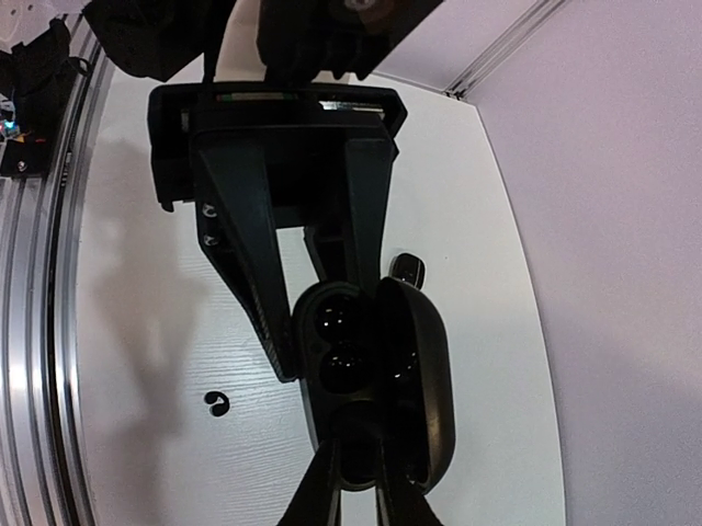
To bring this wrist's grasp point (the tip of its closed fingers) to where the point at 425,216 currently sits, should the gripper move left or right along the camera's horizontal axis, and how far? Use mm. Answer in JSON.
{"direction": "right", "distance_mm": 109}

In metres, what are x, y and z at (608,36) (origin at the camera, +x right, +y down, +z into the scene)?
(0.429, -0.378, 0.447)

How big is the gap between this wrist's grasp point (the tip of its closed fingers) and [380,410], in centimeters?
1.4

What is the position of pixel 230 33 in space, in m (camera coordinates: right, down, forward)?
(-0.040, -0.075, 0.103)

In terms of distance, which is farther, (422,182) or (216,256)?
(422,182)

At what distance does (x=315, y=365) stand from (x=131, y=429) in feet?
1.06

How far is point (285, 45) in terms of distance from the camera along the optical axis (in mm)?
87

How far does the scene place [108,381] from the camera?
30.7cm

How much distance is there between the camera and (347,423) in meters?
0.10

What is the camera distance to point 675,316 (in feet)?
1.31

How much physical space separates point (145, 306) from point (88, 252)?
0.09m

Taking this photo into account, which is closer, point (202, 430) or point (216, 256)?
point (216, 256)

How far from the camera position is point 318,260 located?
0.536ft

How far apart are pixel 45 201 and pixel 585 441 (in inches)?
34.41

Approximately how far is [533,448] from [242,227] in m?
0.62

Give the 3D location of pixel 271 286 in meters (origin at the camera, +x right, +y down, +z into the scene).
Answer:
(-0.024, 0.007, 0.109)

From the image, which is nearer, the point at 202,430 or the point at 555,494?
the point at 202,430

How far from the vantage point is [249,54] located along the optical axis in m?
0.11

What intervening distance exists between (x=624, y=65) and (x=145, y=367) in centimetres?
78.1

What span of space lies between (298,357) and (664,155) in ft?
1.94

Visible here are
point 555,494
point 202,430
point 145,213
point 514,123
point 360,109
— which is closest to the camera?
point 360,109

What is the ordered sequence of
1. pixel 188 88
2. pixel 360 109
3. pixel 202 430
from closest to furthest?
pixel 188 88
pixel 360 109
pixel 202 430

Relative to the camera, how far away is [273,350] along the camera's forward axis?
4.39 inches

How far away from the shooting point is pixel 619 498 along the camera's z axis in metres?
0.44

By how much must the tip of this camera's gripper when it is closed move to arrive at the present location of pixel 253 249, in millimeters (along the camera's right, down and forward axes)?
(-30, -56, 15)

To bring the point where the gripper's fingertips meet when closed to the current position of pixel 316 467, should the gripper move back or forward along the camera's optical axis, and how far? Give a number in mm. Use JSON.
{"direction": "back", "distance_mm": 17}

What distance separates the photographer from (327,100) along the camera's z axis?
0.443 feet
